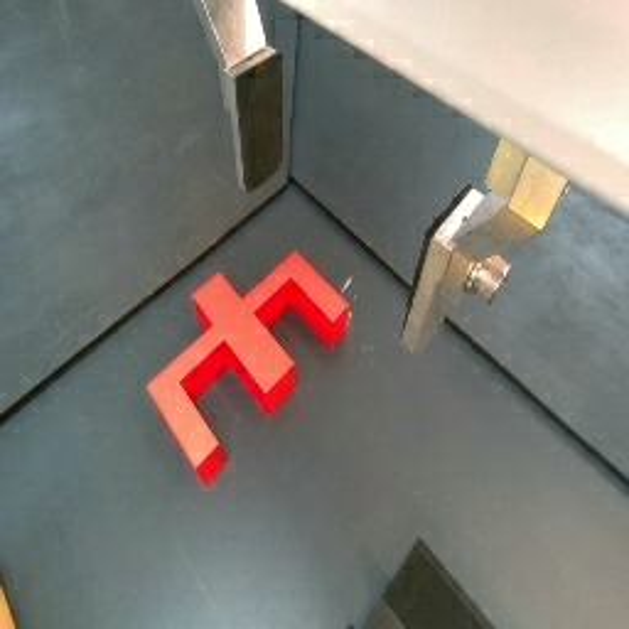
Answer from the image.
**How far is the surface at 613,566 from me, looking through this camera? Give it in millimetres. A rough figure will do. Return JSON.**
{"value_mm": 264}

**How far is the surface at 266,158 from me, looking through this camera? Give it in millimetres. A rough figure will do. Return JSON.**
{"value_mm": 175}

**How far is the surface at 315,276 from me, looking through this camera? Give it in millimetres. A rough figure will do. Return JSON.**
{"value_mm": 343}

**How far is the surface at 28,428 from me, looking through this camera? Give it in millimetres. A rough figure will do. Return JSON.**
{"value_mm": 307}

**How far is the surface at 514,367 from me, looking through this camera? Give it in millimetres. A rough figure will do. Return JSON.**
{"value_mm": 323}

